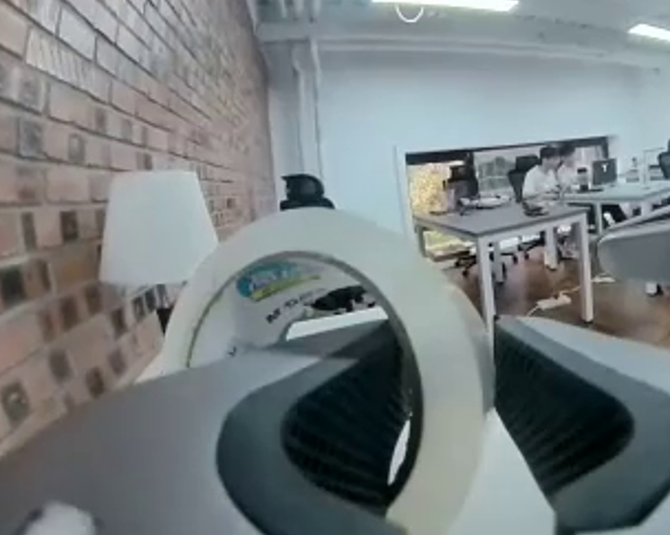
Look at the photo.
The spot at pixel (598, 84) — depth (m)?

3.22

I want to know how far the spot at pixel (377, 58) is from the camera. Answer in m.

3.14

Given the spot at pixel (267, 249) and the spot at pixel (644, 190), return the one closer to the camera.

spot at pixel (267, 249)

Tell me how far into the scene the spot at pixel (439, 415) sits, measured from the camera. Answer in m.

0.09

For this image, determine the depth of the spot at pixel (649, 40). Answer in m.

2.43

